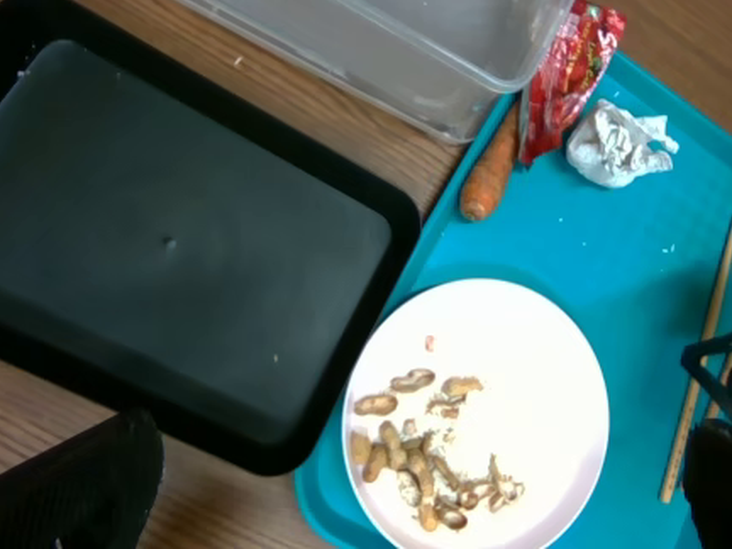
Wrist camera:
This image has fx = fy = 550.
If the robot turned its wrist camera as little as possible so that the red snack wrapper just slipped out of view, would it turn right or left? Left
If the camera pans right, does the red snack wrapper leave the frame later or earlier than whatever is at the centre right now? Later
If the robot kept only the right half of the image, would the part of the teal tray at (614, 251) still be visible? Yes
